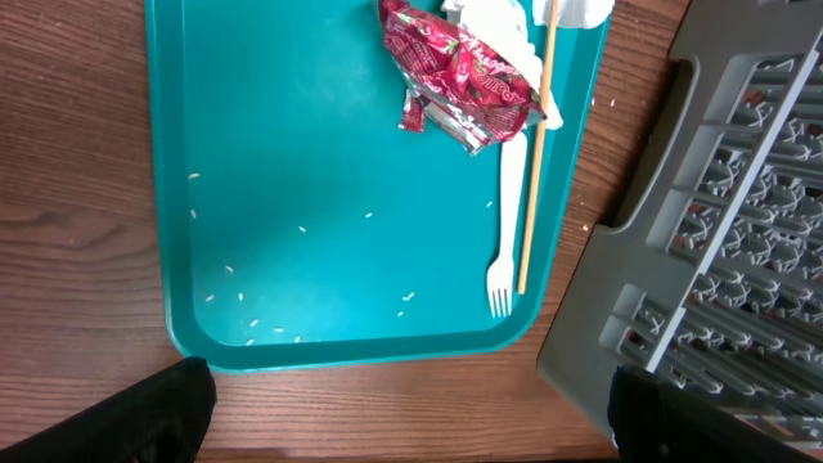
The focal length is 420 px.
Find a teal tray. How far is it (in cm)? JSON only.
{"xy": [278, 89], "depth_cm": 26.7}
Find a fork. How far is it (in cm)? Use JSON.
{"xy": [512, 153], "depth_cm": 32.7}
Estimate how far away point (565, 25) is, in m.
0.29
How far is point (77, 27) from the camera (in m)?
0.23
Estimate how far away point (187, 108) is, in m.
0.25
